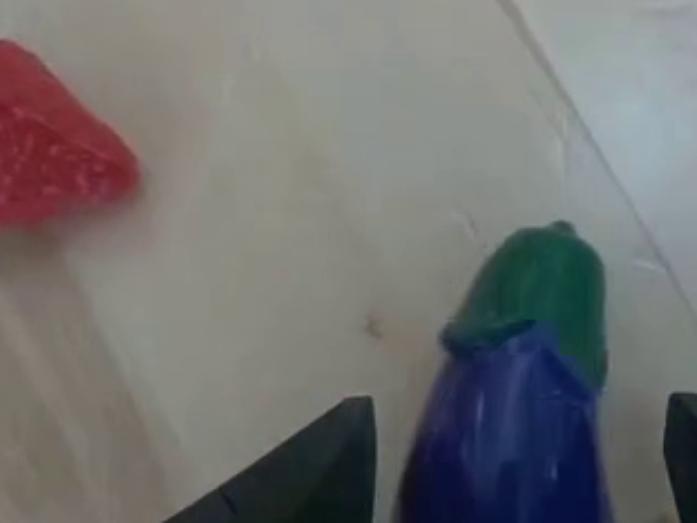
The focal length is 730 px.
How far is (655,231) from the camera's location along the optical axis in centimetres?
12.0

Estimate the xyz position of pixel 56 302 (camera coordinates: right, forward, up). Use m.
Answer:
(-0.052, 0.142, -0.008)

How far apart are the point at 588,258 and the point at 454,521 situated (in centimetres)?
4.4

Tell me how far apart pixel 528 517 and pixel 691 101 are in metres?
0.077

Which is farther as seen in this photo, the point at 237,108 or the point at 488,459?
the point at 237,108

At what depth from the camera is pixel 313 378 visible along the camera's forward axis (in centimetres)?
13.0

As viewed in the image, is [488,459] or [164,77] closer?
[488,459]

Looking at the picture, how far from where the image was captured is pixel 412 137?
13.1 centimetres

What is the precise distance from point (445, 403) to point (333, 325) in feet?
0.110

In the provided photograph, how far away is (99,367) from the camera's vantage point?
13.8 centimetres

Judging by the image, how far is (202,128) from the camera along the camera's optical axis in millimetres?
140

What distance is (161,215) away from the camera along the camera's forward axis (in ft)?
0.457

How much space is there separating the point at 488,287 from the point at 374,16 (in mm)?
58

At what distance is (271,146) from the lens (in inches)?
5.37

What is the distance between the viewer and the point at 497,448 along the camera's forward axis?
95 millimetres

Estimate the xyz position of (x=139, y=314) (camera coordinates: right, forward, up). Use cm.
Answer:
(-3.7, 13.8, -1.0)

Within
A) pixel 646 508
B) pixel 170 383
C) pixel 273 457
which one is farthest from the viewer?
pixel 170 383

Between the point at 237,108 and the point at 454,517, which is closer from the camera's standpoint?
the point at 454,517

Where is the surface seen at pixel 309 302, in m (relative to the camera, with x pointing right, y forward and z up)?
(-0.006, 0.131, -0.007)

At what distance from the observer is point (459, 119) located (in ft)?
0.425

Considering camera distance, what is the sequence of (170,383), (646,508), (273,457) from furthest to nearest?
(170,383) → (646,508) → (273,457)
